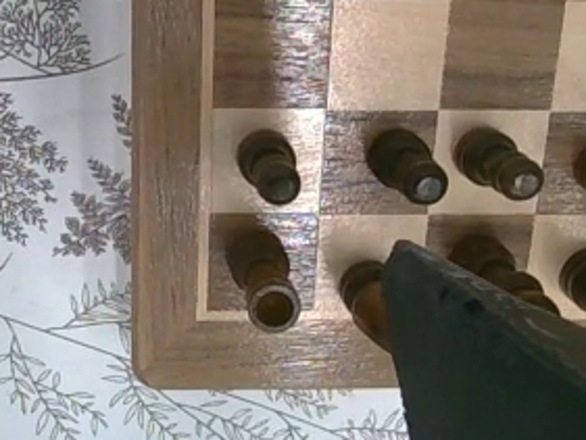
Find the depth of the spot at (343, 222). 23.5 centimeters
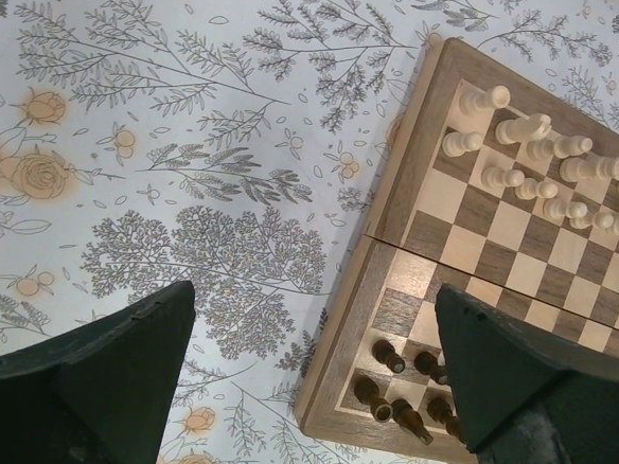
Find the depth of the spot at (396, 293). 28.3 centimeters
